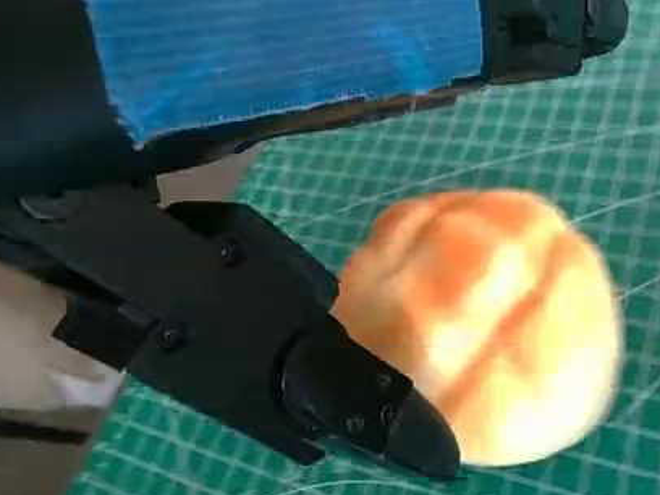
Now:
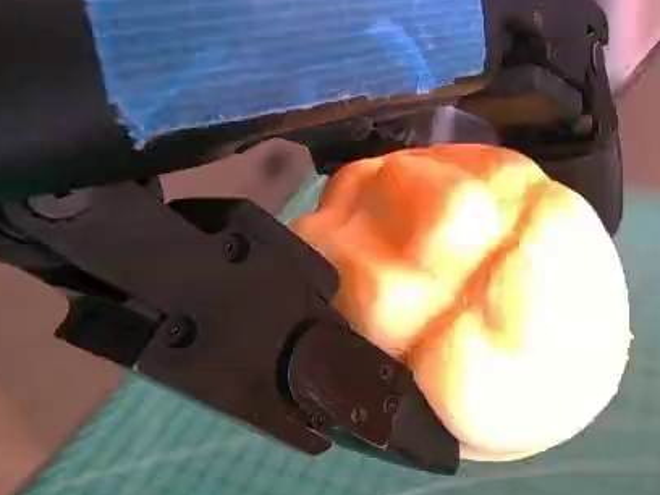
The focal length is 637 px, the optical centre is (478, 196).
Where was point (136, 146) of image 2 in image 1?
on the gripper
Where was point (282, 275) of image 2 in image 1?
on the gripper
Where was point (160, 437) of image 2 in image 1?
[285, 215]
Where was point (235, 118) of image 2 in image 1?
on the gripper
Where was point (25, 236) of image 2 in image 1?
on the gripper
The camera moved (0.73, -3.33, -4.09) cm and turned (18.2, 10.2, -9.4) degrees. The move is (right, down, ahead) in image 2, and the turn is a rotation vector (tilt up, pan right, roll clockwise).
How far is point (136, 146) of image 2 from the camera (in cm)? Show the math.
Match in image 1: it moves with the camera, so can't triangulate
Estimated depth ≈ 5.6 cm
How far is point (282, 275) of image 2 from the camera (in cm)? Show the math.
Match in image 1: it moves with the camera, so can't triangulate
Estimated depth ≈ 8.7 cm
